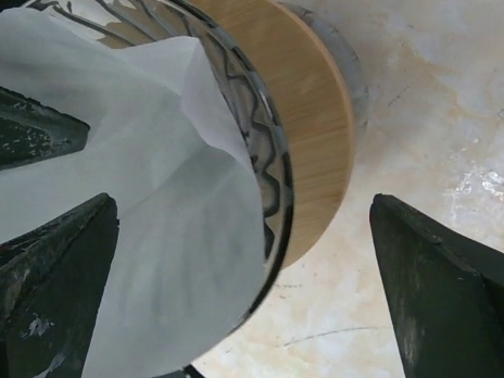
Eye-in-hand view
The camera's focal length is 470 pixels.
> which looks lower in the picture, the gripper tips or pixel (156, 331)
Pixel (156, 331)
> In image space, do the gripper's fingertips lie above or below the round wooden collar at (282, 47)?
Below
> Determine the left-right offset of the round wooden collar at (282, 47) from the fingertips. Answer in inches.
Right: 0.5 in
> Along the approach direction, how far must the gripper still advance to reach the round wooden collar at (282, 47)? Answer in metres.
0.050 m
